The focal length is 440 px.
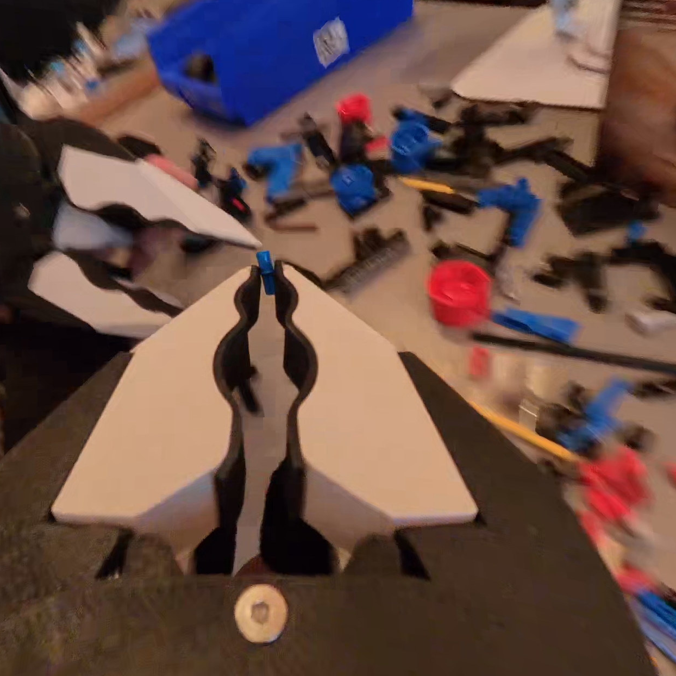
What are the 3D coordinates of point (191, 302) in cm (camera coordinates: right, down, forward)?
(-11.6, -3.0, 32.8)

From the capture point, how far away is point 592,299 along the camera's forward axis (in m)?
0.24

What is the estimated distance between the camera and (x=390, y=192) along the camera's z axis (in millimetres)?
334

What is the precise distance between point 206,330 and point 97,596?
5.8cm

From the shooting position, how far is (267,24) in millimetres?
424

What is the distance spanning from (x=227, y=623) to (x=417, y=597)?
0.87 inches

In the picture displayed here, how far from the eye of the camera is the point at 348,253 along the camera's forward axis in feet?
1.03

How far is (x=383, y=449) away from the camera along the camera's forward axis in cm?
7.7

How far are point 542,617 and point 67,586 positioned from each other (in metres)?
0.06

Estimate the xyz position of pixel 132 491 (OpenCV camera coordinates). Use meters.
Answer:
(-0.031, 0.023, 0.064)

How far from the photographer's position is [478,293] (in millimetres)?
241

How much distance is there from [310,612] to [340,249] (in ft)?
0.93

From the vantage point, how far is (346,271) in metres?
0.29

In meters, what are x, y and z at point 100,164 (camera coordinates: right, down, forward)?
(-0.109, -0.081, 0.181)

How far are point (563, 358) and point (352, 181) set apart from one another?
0.634 ft

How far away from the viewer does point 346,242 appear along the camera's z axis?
321 mm

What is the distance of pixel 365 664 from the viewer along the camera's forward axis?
0.05m
